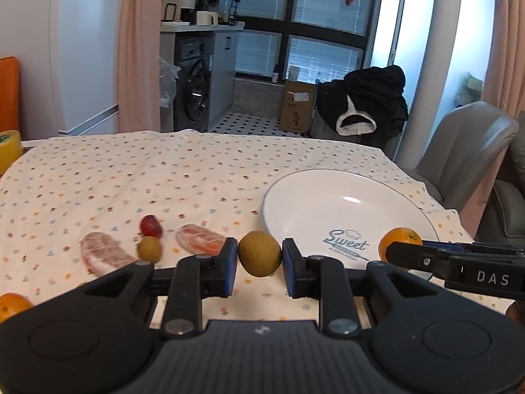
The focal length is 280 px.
Q: Confirm or deny: the green-brown round fruit at [259, 253] is wider than 0.01 metres. Yes or no?
A: Yes
Q: Please tell me the depth of the plate at [338, 215] as seen from the camera.
A: 0.341 metres
Q: what's the real distance the green-brown round fruit at [259, 253] to the plate at [338, 215]
A: 0.227 metres
